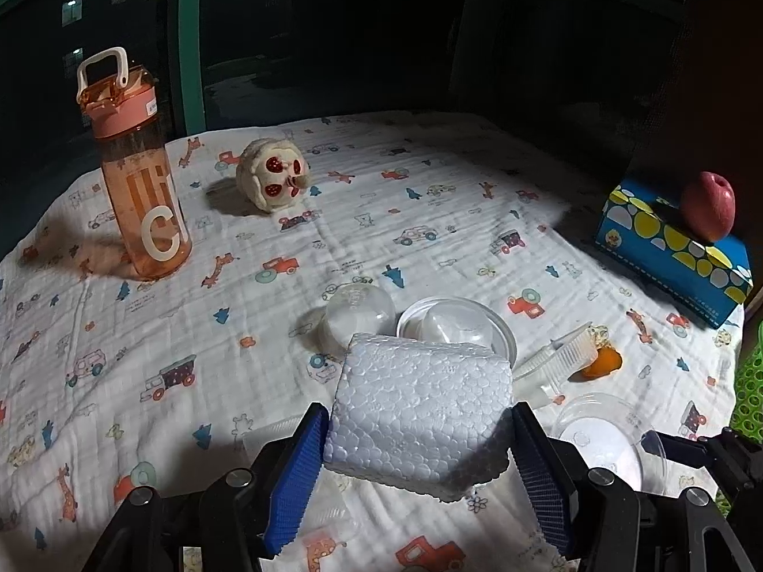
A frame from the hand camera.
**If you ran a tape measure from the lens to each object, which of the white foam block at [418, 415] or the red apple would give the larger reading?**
the red apple

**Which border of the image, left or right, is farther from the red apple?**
left

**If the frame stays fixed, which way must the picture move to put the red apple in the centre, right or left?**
left

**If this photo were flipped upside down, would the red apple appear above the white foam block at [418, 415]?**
no

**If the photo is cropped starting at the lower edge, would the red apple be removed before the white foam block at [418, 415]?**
no

